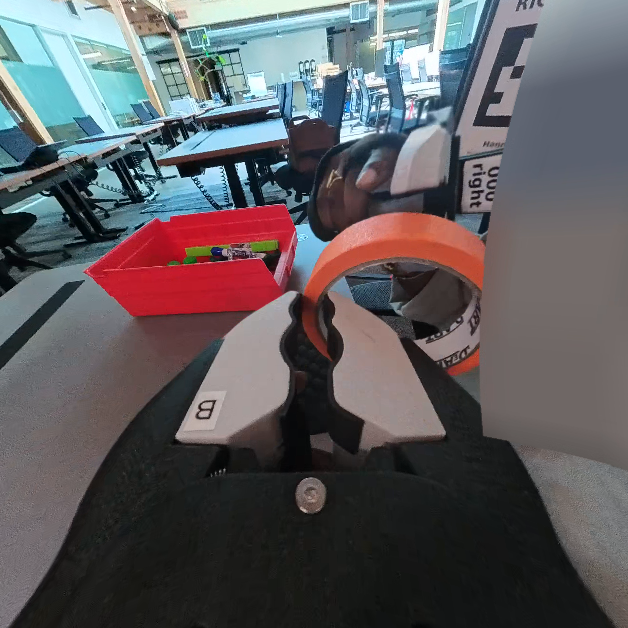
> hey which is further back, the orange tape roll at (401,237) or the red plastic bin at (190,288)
the red plastic bin
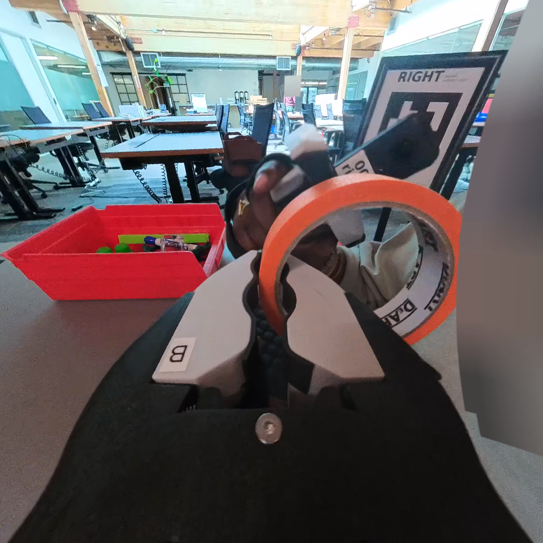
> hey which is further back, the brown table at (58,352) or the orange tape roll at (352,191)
the brown table
